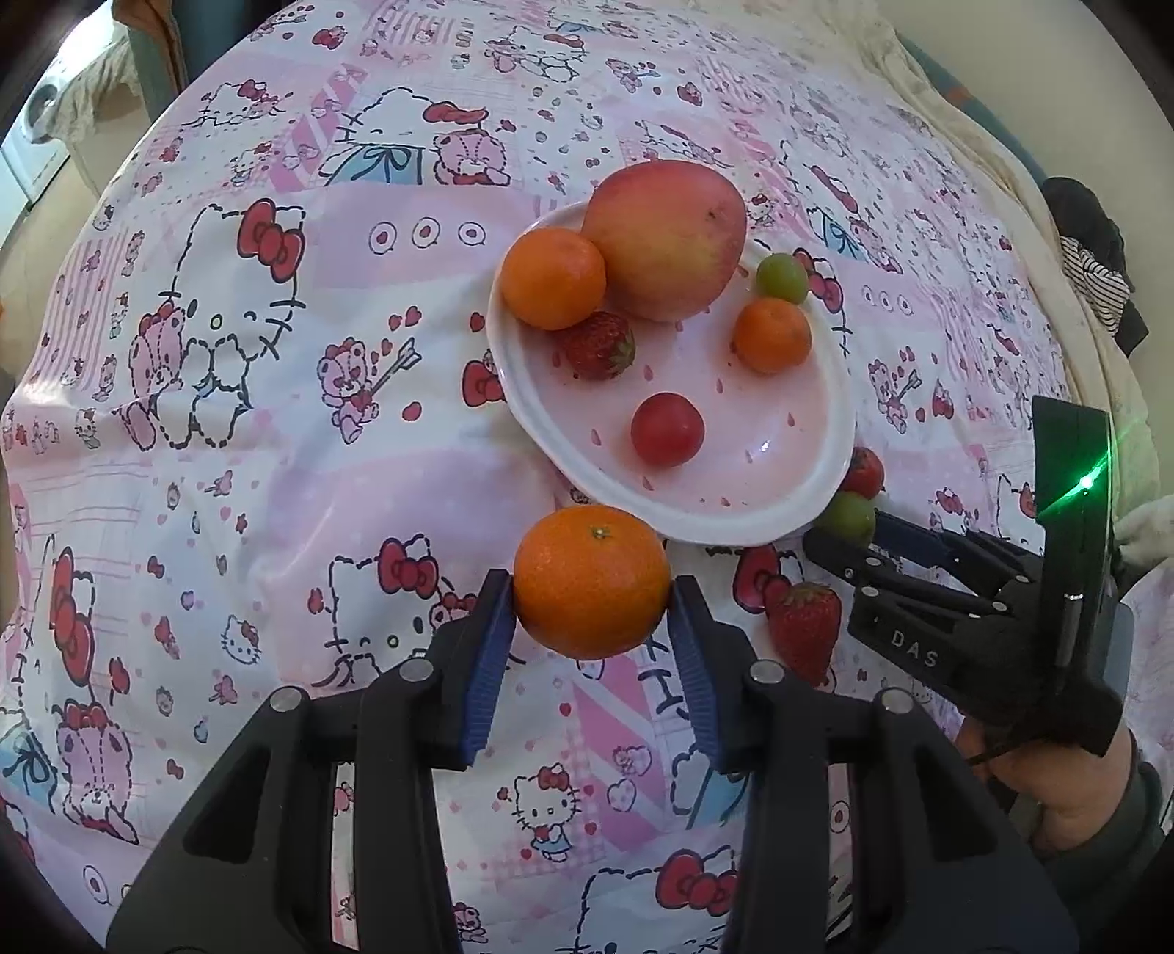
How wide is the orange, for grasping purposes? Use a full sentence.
To grasp the orange, the gripper must open about 1.6 inches.
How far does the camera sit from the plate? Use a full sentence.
In this image, the depth of the plate is roughly 8.2 inches.
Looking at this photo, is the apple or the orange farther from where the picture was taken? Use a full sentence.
Ranking the apple and the orange by depth, the farther comes out as the apple.
